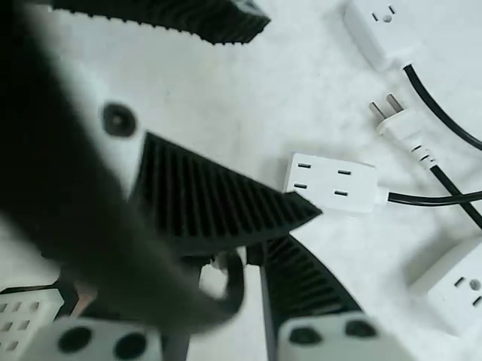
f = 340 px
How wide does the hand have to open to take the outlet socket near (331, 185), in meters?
0.028m
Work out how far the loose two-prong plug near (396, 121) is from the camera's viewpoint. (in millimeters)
205mm
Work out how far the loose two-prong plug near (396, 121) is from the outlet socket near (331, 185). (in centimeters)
6.2cm
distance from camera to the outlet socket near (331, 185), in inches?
7.2in
